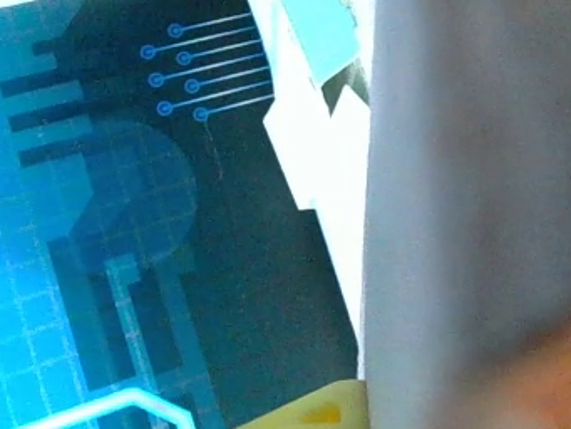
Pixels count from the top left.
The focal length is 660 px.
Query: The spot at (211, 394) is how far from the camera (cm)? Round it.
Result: The camera is 77 cm from the spot at (211, 394).
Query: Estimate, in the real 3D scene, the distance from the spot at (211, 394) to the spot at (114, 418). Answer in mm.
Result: I get 106 mm.
